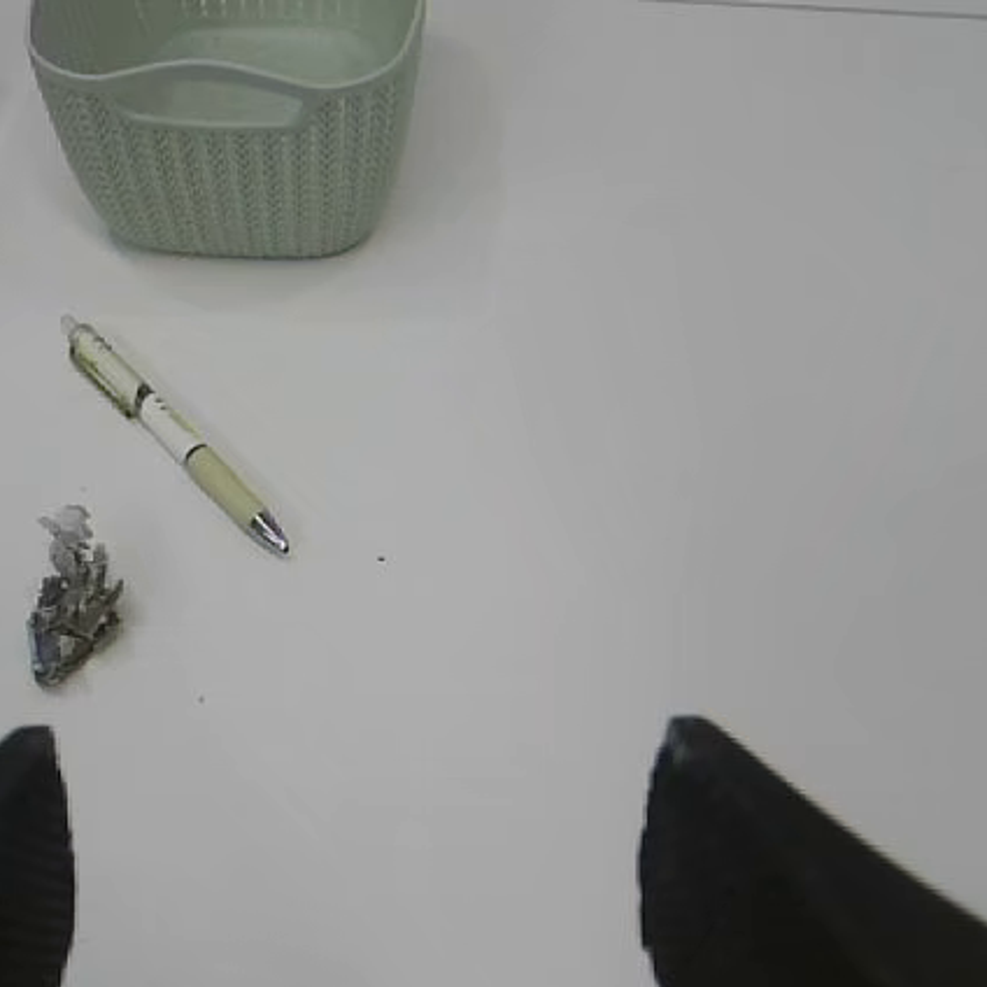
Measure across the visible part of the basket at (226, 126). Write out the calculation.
Real size ≈ 13.4 cm
Edges: (57, 129), (406, 129)
Size in the image = 406 − 57 = 349 px
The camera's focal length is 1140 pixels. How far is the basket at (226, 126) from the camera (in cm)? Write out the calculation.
Distance = focal length × real size ÷ size in the image = 1140 × 13.4 ÷ 349 = 43.8 cm
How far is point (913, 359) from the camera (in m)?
0.455
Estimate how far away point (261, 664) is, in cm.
37.2
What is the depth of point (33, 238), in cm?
49.9
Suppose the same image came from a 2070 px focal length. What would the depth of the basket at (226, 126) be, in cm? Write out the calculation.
Distance = focal length × real size ÷ size in the image = 2070 × 13.4 ÷ 349 = 79.5 cm
